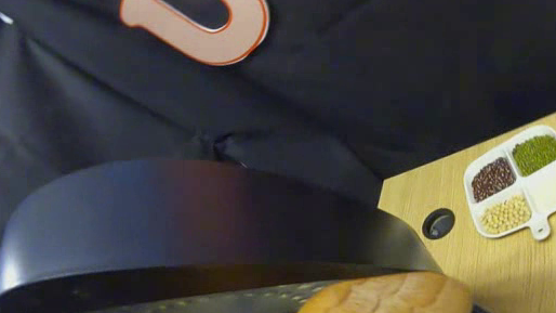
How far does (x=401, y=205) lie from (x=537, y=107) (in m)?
0.314

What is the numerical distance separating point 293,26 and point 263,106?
21.7 cm

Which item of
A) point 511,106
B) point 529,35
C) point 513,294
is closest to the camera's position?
point 513,294

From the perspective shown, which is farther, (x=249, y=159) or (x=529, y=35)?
(x=249, y=159)

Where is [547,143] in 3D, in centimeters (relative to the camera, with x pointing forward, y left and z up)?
(36.7, -36.4, 2.1)

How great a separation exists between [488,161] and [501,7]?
0.260 meters

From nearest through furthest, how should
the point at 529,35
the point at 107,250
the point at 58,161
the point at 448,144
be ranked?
1. the point at 107,250
2. the point at 529,35
3. the point at 448,144
4. the point at 58,161

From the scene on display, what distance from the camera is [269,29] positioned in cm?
53.3

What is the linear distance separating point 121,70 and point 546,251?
0.845 m

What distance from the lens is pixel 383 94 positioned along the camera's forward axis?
1.866 feet

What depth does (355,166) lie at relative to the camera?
765mm

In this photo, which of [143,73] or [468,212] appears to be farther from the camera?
[143,73]

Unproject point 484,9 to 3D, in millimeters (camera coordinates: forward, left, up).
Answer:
(369, -270, 230)

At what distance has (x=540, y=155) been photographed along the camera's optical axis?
0.368 meters

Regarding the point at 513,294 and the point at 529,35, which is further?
the point at 529,35

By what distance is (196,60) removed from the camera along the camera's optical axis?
633 millimetres

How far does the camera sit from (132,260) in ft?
0.233

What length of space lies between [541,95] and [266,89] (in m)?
0.494

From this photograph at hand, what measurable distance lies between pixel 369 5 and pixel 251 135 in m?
0.425

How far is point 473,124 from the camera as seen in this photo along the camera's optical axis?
1.789 ft

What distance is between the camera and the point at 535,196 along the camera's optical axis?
1.112 ft

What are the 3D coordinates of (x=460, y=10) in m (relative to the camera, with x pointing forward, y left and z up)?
(0.387, -0.242, 0.230)

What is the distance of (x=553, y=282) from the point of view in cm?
25.6
